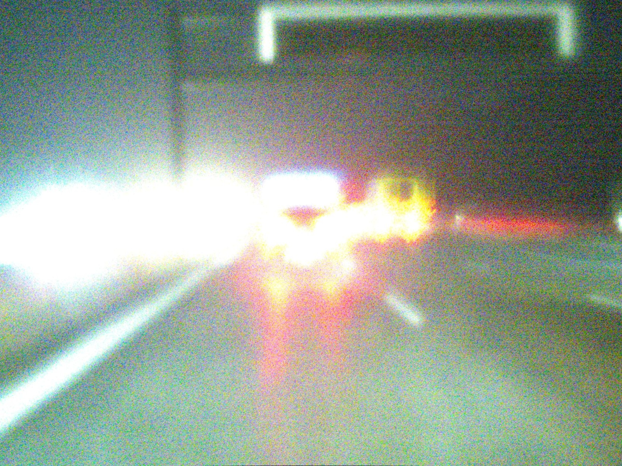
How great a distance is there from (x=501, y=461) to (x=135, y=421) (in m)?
2.83

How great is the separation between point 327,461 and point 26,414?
286 cm

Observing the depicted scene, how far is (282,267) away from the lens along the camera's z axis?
3036 centimetres

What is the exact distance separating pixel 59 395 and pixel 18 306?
487cm

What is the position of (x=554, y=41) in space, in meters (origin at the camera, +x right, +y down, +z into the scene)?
(9.93, -7.76, 54.24)

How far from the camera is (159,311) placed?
64.5 ft

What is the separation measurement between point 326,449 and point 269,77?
46.7m

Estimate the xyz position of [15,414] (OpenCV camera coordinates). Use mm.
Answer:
(-2169, 1328, 9763)

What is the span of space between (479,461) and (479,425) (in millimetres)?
1387

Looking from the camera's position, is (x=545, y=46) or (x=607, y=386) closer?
(x=607, y=386)

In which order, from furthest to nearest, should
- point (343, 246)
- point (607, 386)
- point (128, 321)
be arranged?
point (343, 246), point (128, 321), point (607, 386)

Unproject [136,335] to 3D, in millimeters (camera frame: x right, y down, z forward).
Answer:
(-2121, 1241, 16172)

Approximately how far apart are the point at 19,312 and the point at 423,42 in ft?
133

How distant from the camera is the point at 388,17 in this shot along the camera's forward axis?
178 ft

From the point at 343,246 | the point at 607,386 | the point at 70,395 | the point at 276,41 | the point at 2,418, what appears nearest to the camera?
the point at 2,418

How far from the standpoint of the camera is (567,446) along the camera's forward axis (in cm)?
872

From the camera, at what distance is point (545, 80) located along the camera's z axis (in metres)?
54.5

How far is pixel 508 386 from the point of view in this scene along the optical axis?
11.3 m

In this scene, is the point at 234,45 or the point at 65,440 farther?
the point at 234,45

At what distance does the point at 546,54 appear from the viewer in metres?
54.4

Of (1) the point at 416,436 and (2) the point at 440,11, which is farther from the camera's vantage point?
(2) the point at 440,11

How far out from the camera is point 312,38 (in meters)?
54.2

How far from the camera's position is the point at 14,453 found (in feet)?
27.4
